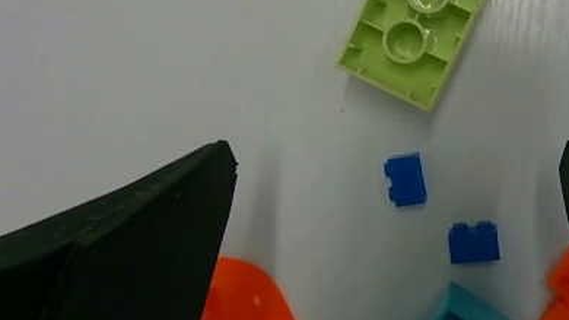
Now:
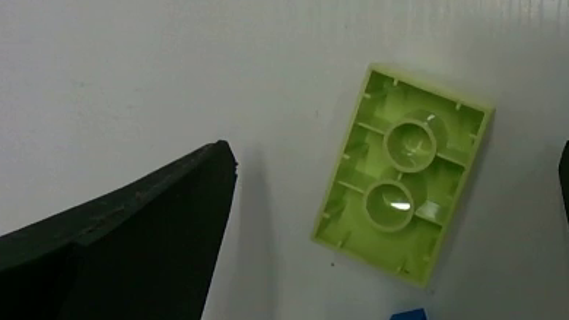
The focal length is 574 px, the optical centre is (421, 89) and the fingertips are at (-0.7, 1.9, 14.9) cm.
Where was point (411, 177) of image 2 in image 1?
[426, 19]
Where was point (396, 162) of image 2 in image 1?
[414, 5]
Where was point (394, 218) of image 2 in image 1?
[407, 54]
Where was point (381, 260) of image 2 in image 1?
[393, 87]
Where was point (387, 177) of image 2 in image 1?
[406, 17]
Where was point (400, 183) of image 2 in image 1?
[417, 22]
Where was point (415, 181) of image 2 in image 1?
[427, 25]
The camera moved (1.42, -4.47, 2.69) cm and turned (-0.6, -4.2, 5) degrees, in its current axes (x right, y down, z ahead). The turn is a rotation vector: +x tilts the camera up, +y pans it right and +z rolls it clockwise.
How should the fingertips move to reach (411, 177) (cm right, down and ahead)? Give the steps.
Same point in image 1: (426, 19)
Lens distortion: small
With the camera's turn undone = (426, 19) rotated by (0.6, 4.2, -5) degrees = (462, 11)
Shift in y = 11 - 177 = -166 px
Pixels from centre = 11 - 89 = -78 px
Depth = (focal length * move down - pixels from centre * move ahead) / shift = (574 * (-4.47) - (-78) * 2.69) / (-166) = (-2565.78 - (-209.82)) / (-166) = -2355.96 / (-166) = 14.2 cm
Right of the camera = (x - centre x) * depth / focal length = (411 - 421) * 14.2 / 574 = -0.2 cm
Down from the camera = (y - centre y) * depth / focal length = (177 - 89) * 14.2 / 574 = 2.2 cm
From the fingertips = (right, down, depth) - fingertips = (-0.2, 2.2, 14.2) - (-0.7, 1.9, 14.9) = (0.5, 0.3, -0.7) cm
Between the fingers? yes
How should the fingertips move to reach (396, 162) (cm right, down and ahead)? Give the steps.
Same point in image 1: (414, 5)
Lens distortion: small
With the camera's turn undone = (414, 5) rotated by (0.6, 4.2, -5) degrees = (449, -2)
Shift in y = -2 - 162 = -164 px
Pixels from centre = -2 - 89 = -91 px
Depth = (focal length * move down - pixels from centre * move ahead) / shift = (574 * (-4.47) - (-91) * 2.69) / (-164) = (-2565.78 - (-244.79)) / (-164) = -2320.99 / (-164) = 14.2 cm
Right of the camera = (x - centre x) * depth / focal length = (396 - 421) * 14.2 / 574 = -0.6 cm
Down from the camera = (y - centre y) * depth / focal length = (162 - 89) * 14.2 / 574 = 1.8 cm
From the fingertips = (right, down, depth) - fingertips = (-0.6, 1.8, 14.2) - (-0.7, 1.9, 14.9) = (0.1, -0.1, -0.7) cm
Between the fingers? yes
